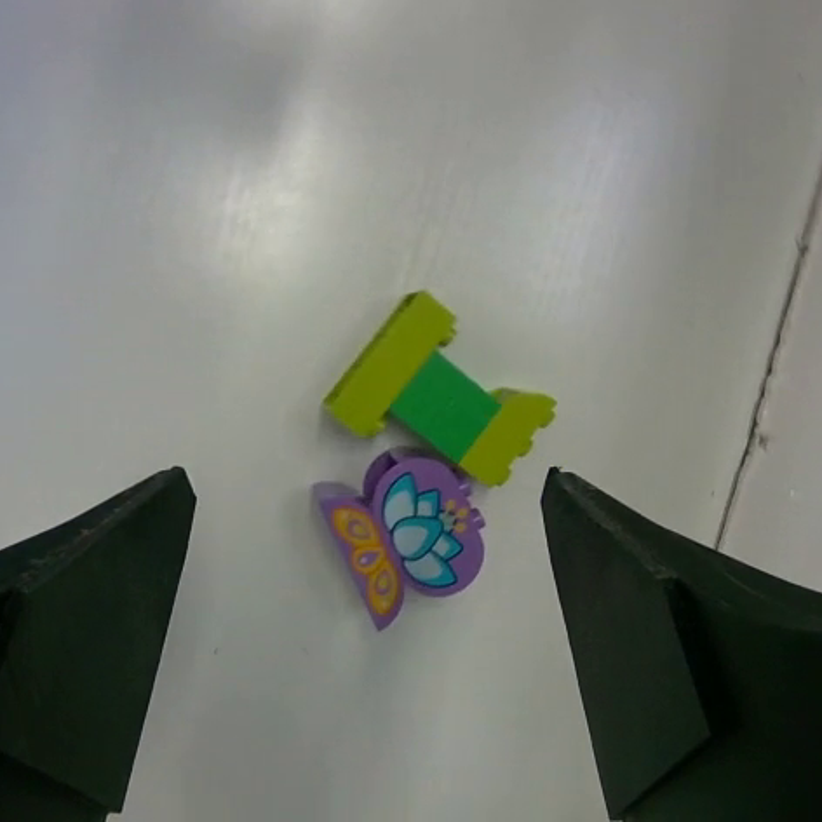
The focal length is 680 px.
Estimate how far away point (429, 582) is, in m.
0.292
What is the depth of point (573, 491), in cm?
13.2
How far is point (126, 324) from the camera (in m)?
0.288
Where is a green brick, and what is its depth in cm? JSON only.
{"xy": [443, 404], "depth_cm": 28.5}
